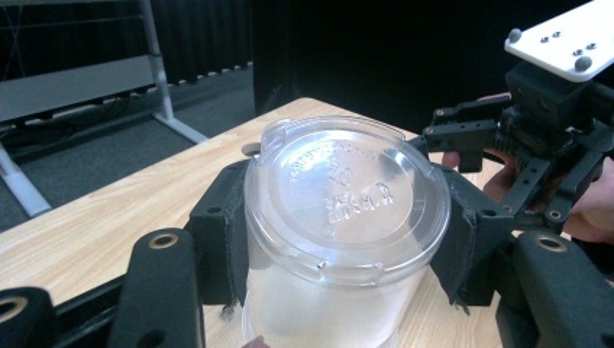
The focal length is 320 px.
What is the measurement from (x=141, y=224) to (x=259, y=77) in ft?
4.277

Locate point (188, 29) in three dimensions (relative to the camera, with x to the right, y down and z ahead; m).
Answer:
(-0.823, -1.008, 2.180)

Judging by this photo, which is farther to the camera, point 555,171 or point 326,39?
point 326,39

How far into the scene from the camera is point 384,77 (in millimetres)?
1103

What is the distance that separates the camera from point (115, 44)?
1.722 metres

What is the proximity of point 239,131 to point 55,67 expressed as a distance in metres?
1.557

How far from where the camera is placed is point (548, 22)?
0.591 ft

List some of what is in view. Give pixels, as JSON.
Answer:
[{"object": "upturned clear plastic cup", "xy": [341, 218]}]

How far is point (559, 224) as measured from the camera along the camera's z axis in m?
0.168

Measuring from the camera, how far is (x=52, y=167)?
142.8 centimetres

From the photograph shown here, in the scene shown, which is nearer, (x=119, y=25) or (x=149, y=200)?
(x=149, y=200)

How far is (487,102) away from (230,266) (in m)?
0.231

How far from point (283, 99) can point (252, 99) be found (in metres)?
0.686

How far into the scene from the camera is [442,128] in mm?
237

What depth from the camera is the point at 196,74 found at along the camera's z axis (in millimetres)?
2387

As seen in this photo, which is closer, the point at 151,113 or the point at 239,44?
the point at 151,113

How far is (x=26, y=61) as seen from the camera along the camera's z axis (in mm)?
1459

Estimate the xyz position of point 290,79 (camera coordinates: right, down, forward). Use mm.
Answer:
(-79, -454, 1497)
